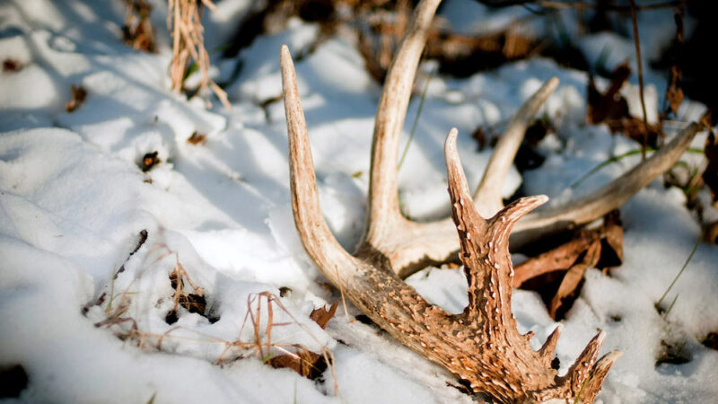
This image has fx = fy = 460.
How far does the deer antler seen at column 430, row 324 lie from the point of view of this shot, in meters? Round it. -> around 0.30 m
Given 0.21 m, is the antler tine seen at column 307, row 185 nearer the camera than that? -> no
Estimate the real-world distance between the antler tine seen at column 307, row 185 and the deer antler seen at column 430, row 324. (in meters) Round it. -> around 0.12 m
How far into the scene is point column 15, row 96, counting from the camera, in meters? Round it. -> around 0.44 m
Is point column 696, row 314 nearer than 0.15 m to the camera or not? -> no
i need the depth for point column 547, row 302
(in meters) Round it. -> around 0.37 m
